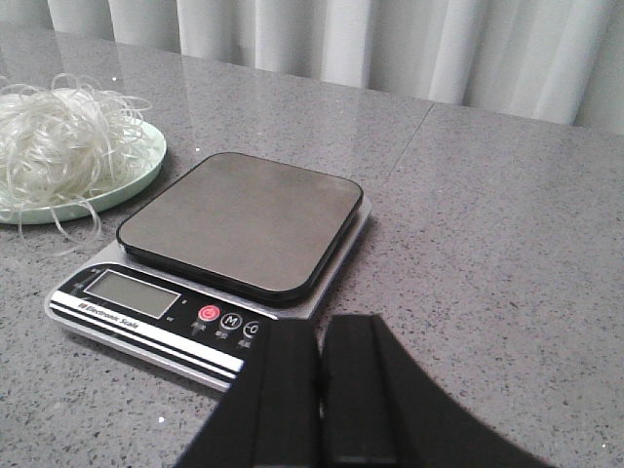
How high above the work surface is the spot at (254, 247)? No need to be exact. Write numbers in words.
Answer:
Four centimetres.
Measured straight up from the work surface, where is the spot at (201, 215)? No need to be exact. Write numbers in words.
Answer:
Four centimetres.
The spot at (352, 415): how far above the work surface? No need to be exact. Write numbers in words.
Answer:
Fifteen centimetres.
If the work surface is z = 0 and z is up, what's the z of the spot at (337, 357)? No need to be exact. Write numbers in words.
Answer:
Fifteen centimetres.
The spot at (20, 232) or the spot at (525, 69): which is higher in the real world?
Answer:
The spot at (525, 69).
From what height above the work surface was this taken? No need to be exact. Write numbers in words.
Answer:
Twenty-three centimetres.
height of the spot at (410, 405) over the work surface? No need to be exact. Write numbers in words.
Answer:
Sixteen centimetres.
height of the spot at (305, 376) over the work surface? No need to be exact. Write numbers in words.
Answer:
Fifteen centimetres.
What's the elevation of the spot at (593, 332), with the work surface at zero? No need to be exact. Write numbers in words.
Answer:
Zero centimetres.
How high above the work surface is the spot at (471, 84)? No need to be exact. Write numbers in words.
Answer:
Two centimetres.
